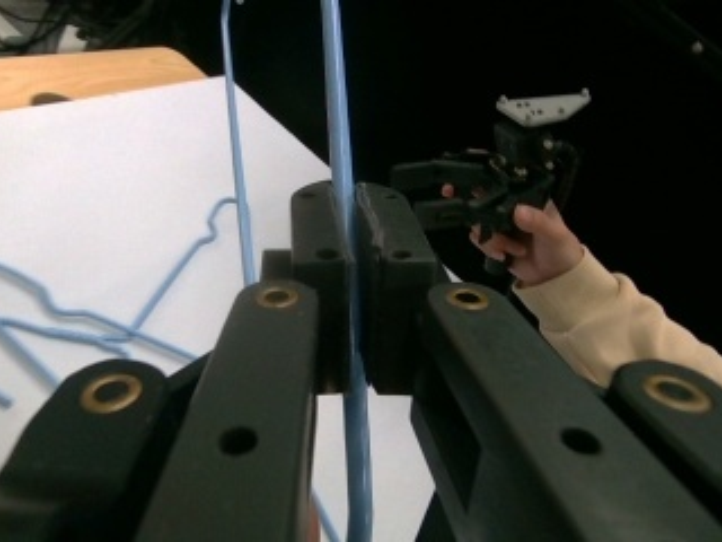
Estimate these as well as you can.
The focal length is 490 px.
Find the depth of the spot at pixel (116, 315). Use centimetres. Maybe 34.5 centimetres.
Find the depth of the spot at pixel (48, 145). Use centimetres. Maybe 41.2 centimetres.
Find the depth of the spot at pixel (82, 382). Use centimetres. Maybe 6.0 centimetres.
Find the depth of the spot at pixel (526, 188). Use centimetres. Maybe 42.2 centimetres.
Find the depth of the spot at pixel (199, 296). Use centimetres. Maybe 40.0 centimetres.
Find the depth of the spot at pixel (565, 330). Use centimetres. Maybe 48.9 centimetres.
